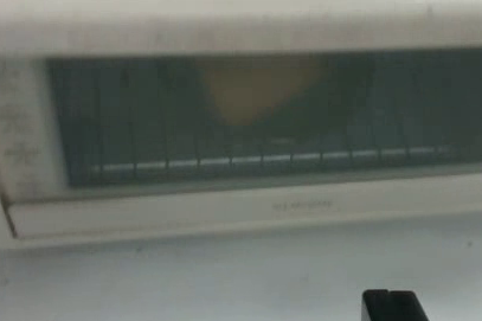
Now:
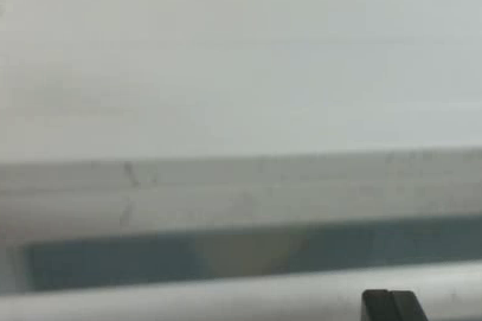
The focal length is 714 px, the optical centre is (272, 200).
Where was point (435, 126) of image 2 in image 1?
out of view
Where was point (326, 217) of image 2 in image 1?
out of view
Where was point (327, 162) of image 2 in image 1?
out of view
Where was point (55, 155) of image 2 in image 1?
out of view
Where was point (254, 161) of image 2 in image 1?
out of view
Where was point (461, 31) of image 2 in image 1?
out of view
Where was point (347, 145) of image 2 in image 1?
out of view
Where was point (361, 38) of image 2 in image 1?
out of view
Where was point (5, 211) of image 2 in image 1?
out of view
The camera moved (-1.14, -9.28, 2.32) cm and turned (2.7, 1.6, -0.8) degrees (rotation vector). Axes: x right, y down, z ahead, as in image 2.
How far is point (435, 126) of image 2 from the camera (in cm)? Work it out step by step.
In image 1: out of view, so can't triangulate
Depth by eye ≈ 27.7 cm
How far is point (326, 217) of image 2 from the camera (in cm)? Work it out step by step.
In image 1: out of view, so can't triangulate
Depth by eye ≈ 29.5 cm
